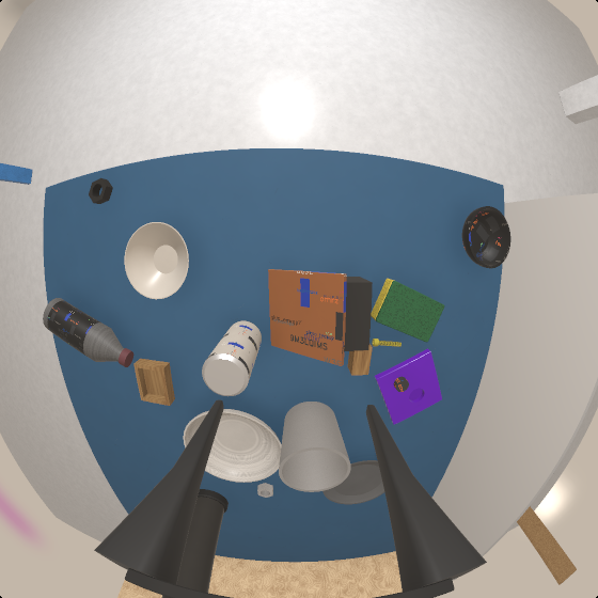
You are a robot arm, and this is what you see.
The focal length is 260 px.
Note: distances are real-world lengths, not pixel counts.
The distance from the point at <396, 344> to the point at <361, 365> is 70 millimeters.
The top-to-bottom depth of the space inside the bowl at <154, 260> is 36 millimeters.
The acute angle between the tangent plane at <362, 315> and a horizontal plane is 0°.
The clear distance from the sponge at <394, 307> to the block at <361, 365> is 37 millimeters.
